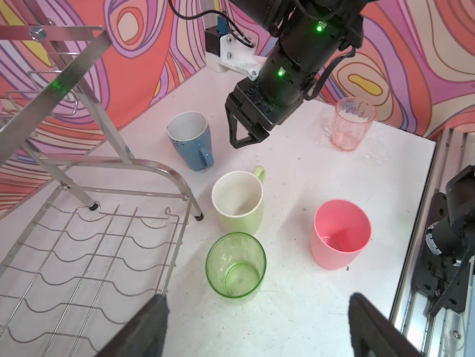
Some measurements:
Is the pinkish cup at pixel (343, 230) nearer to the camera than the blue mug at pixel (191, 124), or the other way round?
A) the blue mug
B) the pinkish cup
B
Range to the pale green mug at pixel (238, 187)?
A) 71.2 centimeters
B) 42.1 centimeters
B
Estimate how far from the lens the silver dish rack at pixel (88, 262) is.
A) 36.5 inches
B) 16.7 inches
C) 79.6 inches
B
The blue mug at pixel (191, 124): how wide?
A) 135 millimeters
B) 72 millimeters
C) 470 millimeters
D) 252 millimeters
B
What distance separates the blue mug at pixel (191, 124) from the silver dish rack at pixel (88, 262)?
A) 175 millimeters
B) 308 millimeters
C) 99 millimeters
B
